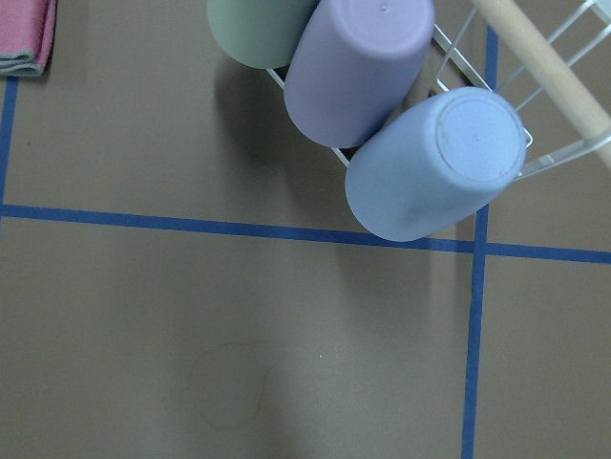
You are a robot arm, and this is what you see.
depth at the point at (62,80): 36.5 centimeters
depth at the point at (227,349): 35.5 centimeters
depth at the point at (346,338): 35.7 centimeters
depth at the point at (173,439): 35.0 centimeters
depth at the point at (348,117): 25.8 centimeters
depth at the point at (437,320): 35.9 centimeters
